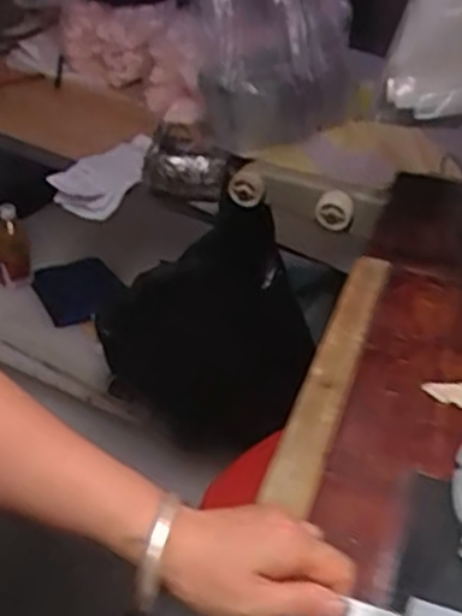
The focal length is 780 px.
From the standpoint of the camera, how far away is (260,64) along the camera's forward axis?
1.17 metres

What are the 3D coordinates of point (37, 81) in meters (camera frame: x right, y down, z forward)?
(-0.347, -0.409, 1.401)

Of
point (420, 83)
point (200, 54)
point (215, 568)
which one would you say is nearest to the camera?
point (215, 568)

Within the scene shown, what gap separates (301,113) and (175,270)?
33.9cm

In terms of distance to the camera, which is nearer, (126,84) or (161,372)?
(161,372)

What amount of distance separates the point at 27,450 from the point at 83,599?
944mm

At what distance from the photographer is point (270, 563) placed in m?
0.43

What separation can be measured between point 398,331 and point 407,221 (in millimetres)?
213

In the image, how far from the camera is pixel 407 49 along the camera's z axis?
2.020 ft

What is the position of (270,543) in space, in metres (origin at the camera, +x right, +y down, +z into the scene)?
(0.022, 0.130, 0.431)

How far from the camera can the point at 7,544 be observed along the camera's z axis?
4.319 feet

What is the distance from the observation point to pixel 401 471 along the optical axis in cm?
57.0

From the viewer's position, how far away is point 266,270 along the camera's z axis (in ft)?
3.35

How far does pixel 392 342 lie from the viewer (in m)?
0.68

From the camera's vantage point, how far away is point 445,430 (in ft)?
1.96

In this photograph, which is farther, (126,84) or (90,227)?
(90,227)

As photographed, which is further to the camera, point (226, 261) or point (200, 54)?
point (200, 54)

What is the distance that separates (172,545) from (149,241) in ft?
4.31

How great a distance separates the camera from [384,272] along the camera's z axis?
70.1 cm

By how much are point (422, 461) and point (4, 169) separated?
1126mm

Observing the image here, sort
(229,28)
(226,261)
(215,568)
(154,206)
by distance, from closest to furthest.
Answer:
(215,568) < (226,261) < (229,28) < (154,206)

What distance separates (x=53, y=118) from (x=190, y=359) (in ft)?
1.80

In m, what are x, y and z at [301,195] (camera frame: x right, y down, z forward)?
(0.084, -0.134, 0.918)
